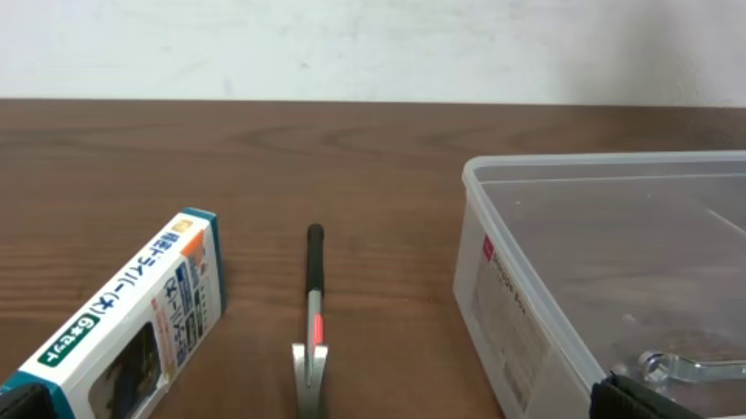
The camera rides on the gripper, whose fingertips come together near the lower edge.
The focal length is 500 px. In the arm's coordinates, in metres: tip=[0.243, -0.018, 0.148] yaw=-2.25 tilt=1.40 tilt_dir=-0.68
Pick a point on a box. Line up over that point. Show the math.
Box: pixel (113, 357)
Spot straight below the gripper: below the image
Offset right in the image ≈ -0.093 m
Offset up in the image ≈ 0.085 m
Image right, in the arm's axes = (cos(yaw), sin(yaw)) = (cos(-2.25), sin(-2.25)) = (-0.628, -0.778)
Image up, in the arm's axes = (-sin(yaw), cos(yaw)) = (0.778, -0.628)
Move = offset right × image right + offset up × image up = -0.093 × (-0.628, -0.778) + 0.085 × (0.778, -0.628) = (0.125, 0.019) m
Goal = tip + move = (0.243, -0.018) + (0.125, 0.019) = (0.368, 0.001) m
Distance to move = √(0.125² + 0.019²) = 0.126 m
Lined up before the move (within 0.02 m)? 0.126 ≥ 0.02, so no
